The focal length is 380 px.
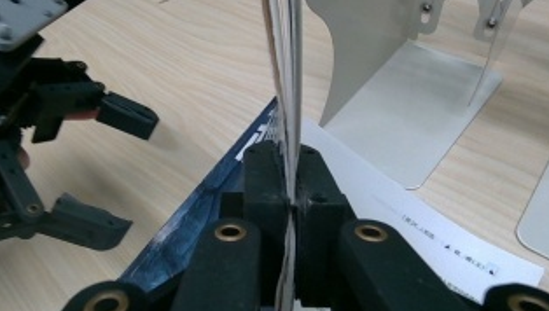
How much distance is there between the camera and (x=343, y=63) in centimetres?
28.3

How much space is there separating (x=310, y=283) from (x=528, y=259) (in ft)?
0.693

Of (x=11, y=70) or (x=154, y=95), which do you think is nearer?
(x=11, y=70)

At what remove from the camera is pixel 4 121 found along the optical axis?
18.0 centimetres

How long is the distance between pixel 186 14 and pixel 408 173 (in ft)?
1.001

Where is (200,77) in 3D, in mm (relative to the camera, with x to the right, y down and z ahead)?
(-72, -75, 362)

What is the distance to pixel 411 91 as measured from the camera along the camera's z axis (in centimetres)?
31.9

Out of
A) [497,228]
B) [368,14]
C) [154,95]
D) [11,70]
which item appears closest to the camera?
[11,70]

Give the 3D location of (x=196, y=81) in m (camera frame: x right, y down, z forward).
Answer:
(-0.075, -0.072, 0.360)

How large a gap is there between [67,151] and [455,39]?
1.188ft

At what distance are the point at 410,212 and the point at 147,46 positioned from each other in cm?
31.2

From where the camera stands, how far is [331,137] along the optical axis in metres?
0.300

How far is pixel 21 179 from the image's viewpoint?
0.170m

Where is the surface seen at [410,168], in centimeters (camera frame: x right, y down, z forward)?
(9.5, 0.9, 27.8)

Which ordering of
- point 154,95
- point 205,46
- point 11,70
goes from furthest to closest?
point 205,46 → point 154,95 → point 11,70

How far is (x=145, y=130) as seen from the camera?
0.264 m

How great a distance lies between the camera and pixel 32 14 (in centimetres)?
16.9

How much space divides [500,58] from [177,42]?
0.996ft

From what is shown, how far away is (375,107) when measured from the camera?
1.028 feet

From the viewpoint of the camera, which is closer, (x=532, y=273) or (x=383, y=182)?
(x=532, y=273)

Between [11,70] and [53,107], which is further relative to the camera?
[53,107]

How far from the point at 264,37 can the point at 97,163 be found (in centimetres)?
20.3

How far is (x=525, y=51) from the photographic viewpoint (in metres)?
0.330
